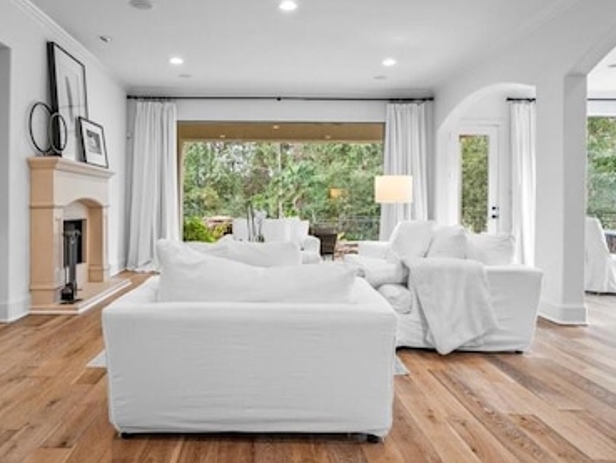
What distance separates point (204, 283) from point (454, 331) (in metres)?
2.16

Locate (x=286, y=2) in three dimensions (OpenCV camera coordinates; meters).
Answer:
(-0.19, -1.94, 4.68)

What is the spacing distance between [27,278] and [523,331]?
4137 mm

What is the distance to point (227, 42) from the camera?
5811 millimetres

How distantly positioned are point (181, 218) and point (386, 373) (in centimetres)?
672

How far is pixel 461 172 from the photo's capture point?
8583 mm

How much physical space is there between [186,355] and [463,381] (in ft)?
5.85

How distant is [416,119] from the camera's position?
8435 millimetres

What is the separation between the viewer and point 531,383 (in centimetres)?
329

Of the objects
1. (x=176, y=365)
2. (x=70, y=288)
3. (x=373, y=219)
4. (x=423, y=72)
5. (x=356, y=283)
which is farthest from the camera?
(x=373, y=219)

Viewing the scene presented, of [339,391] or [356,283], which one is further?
[356,283]

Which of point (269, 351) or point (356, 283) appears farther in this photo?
point (356, 283)

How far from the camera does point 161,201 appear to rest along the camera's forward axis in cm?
827

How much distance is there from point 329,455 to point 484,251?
2.43 meters

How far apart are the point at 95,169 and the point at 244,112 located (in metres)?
3.06

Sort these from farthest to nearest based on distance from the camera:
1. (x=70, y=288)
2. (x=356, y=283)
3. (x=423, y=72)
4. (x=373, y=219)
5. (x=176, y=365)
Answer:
(x=373, y=219) > (x=423, y=72) > (x=70, y=288) > (x=356, y=283) > (x=176, y=365)

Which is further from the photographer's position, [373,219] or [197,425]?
[373,219]

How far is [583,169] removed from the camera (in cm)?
489

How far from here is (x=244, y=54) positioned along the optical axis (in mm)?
6269

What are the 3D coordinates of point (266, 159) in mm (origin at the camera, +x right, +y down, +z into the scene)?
(-741, -1248, 9572)

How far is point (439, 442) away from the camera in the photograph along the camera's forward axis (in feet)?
7.86

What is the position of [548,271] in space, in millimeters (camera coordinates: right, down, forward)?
(2132, 354, 5188)

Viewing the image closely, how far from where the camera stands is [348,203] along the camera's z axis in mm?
9854
